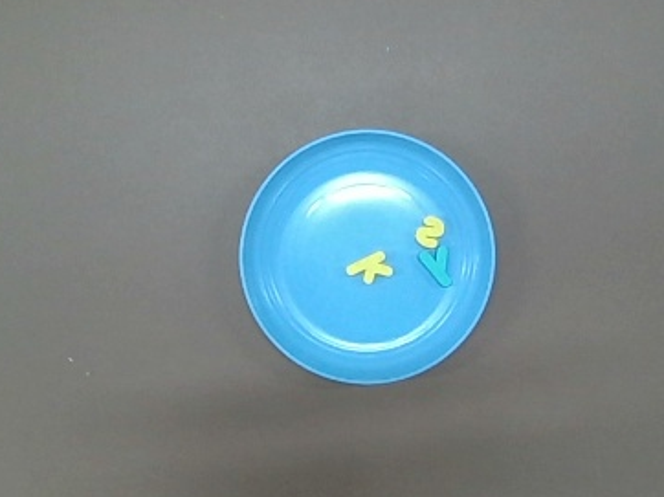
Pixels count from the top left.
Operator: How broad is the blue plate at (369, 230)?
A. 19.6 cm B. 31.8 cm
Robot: A. 19.6 cm
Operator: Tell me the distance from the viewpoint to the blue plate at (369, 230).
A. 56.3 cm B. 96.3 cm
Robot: A. 56.3 cm
